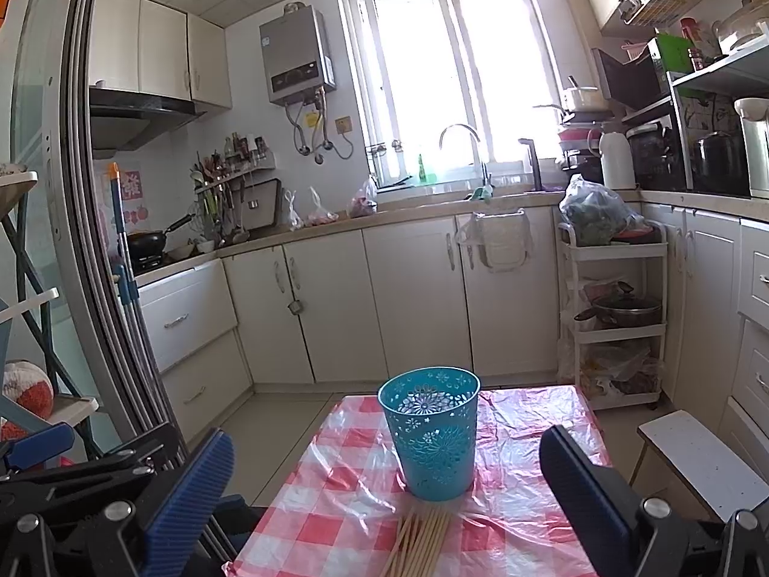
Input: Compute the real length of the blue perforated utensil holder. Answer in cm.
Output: 19.0
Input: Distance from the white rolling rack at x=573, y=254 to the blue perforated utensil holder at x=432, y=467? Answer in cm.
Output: 87.6
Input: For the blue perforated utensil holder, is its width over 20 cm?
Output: No.
